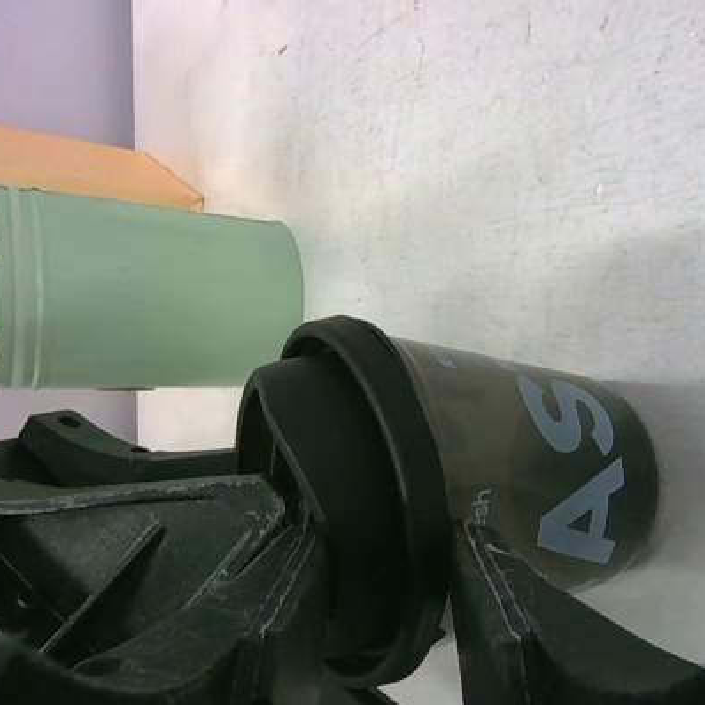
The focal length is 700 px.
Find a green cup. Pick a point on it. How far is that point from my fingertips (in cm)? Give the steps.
Where the fingertips would meet: pixel (383, 510), depth: about 14.9 cm
Green cup: pixel (110, 293), depth: about 34.8 cm
Forward = object depth - fingertip depth = 34.8 - 14.9 = 19.9 cm
Right of the fingertips: about -14.0 cm
Down from the fingertips: about -8.4 cm
Total distance = sqrt(forward^2 + right^2 + down^2) = sqrt(19.9^2 + (-14.0)^2 + (-8.4)^2) = 25.7 cm
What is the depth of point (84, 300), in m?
0.342
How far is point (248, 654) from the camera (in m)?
0.077
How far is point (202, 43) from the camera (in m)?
0.544
